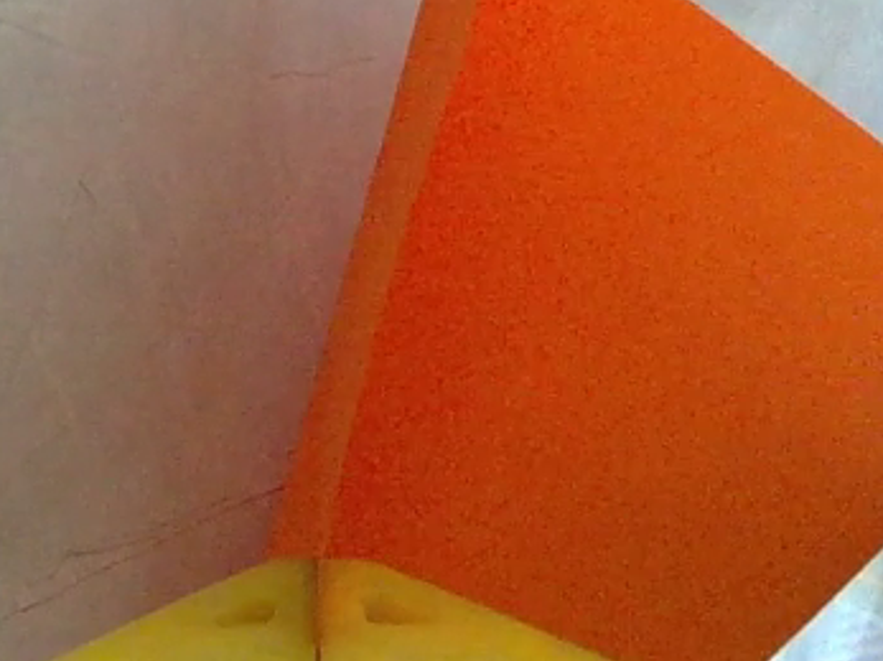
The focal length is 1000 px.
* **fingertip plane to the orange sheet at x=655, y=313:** 0.059 metres
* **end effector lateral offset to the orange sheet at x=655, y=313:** right 0.050 metres
